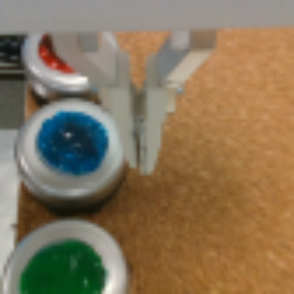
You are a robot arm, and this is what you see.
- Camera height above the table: 24.8 cm
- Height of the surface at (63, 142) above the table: 4.7 cm
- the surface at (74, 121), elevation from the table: 4.7 cm
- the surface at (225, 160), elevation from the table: 0.0 cm
